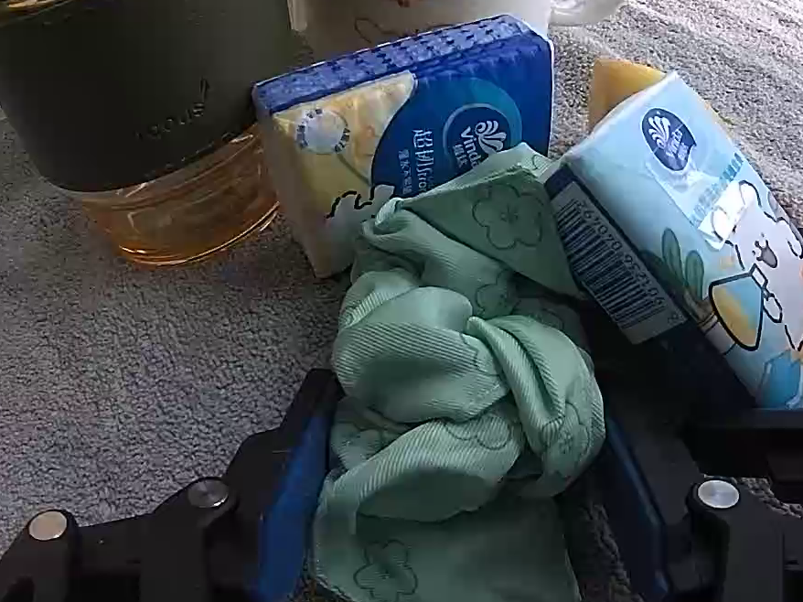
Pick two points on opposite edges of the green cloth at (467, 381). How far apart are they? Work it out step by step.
Real span ≈ 4.8 cm
Edges: (333, 367), (600, 396)
Span in the image = √((600 − 333)² + (396 − 367)²) = 269 px
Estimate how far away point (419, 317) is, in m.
0.098
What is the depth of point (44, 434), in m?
0.118
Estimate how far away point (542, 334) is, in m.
0.100
